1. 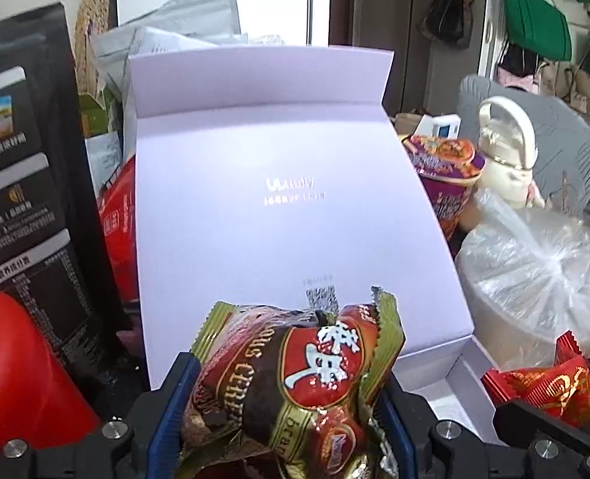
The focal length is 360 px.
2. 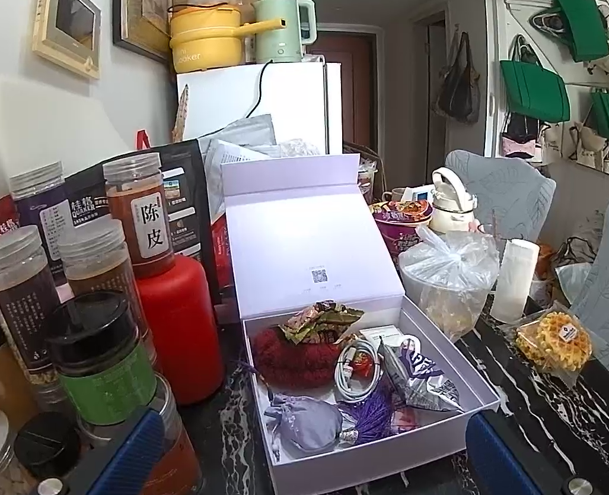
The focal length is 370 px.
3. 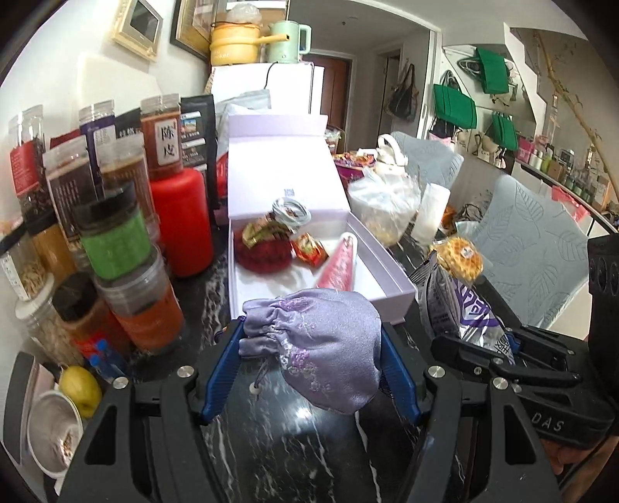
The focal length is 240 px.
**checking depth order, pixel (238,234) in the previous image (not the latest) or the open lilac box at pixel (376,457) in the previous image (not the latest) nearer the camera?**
the open lilac box at pixel (376,457) in the previous image (not the latest)

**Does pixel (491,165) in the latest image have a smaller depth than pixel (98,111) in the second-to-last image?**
no

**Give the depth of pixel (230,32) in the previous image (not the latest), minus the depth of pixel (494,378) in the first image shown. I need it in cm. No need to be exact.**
84 centimeters

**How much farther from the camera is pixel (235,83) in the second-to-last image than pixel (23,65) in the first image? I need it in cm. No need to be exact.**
90 centimeters

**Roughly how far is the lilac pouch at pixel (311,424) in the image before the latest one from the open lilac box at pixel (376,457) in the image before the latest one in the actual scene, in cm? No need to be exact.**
about 7 centimeters

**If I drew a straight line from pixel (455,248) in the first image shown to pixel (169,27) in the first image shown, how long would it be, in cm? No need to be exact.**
about 45 centimeters

